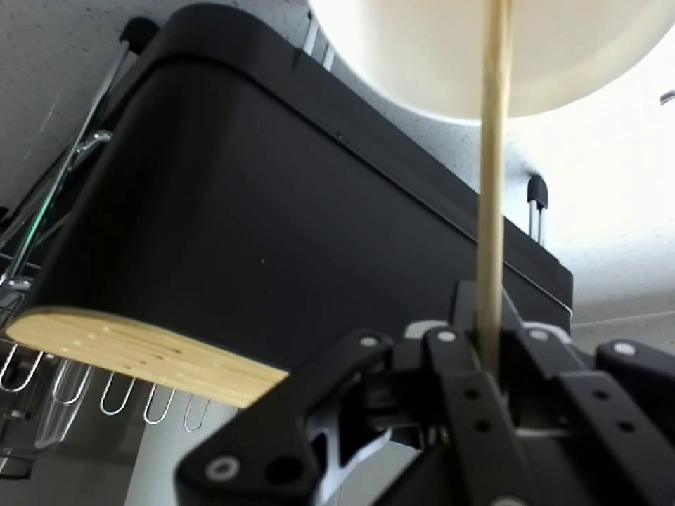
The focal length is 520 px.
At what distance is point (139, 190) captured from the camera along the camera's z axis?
0.17m

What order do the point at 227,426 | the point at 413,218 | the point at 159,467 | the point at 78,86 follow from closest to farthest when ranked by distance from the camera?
the point at 227,426 < the point at 413,218 < the point at 78,86 < the point at 159,467

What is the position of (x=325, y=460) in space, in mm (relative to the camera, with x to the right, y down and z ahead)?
(-2, 40, 100)

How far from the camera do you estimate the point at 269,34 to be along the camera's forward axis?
0.679ft

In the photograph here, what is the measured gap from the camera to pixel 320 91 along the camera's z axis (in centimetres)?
21.8

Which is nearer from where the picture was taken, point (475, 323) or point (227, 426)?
point (227, 426)

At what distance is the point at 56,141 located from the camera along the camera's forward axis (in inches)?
16.31

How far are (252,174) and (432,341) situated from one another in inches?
3.77

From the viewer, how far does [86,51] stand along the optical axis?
32.2 centimetres

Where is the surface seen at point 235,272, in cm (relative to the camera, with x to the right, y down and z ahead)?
(-3.3, 0.6, 17.0)

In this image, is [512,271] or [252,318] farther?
[512,271]

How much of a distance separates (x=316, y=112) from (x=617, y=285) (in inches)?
15.66

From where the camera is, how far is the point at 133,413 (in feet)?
3.32

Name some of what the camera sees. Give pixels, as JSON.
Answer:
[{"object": "thin tan straw", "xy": [493, 161]}]

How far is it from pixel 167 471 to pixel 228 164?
24.38 inches

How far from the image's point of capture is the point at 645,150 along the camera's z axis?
0.31 meters

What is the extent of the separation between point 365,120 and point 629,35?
0.12 metres

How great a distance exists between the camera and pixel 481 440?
8.2cm
